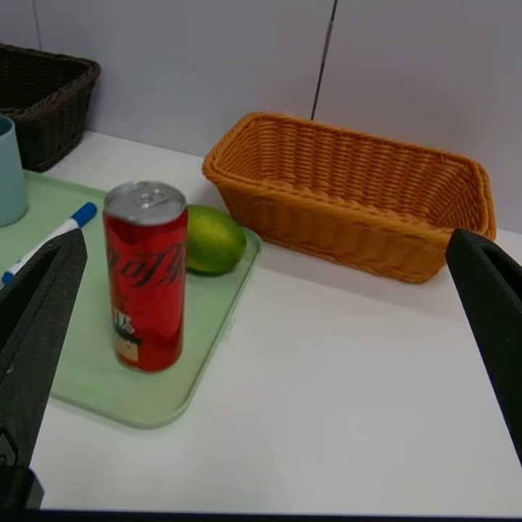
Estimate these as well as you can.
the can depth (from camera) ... 0.310 metres.
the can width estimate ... 0.052 metres.
